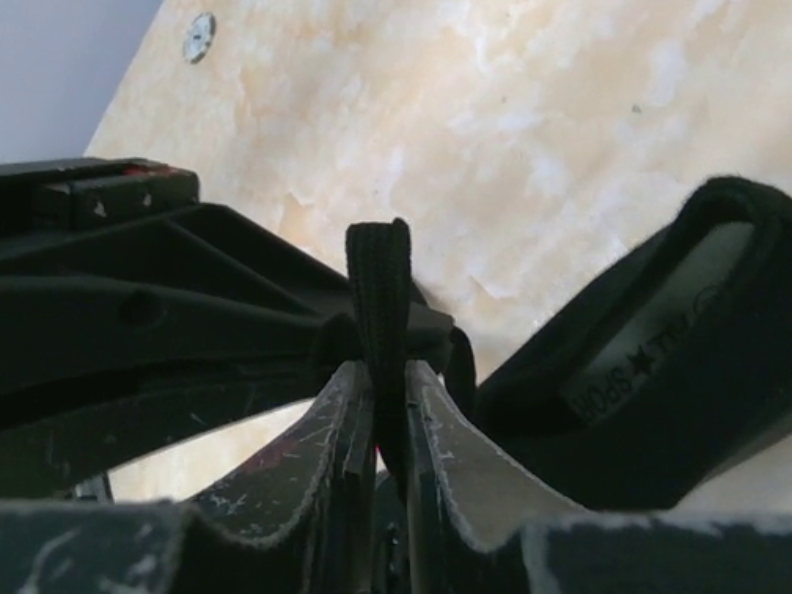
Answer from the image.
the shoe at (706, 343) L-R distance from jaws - right by 0.07m
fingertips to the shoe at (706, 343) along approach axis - 0.01m
